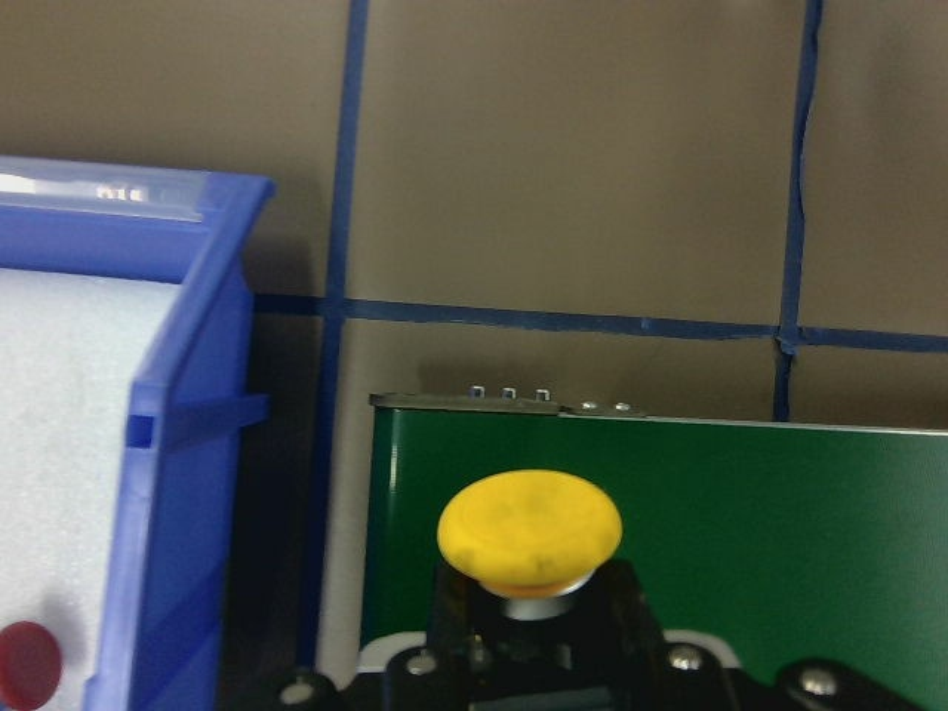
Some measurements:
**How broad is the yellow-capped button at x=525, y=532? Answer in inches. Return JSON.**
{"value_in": 1.6}

